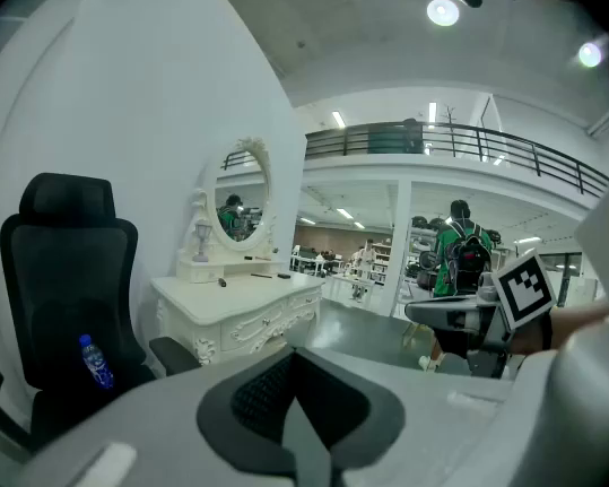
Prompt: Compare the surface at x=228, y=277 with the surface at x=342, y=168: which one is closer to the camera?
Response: The surface at x=228, y=277

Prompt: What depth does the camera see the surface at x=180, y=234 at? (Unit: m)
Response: Approx. 0.710 meters

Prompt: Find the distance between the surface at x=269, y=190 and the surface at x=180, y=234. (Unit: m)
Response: Approx. 0.665 meters

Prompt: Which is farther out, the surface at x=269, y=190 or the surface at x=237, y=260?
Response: The surface at x=269, y=190

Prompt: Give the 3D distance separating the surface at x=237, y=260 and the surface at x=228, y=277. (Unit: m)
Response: Approx. 0.108 meters

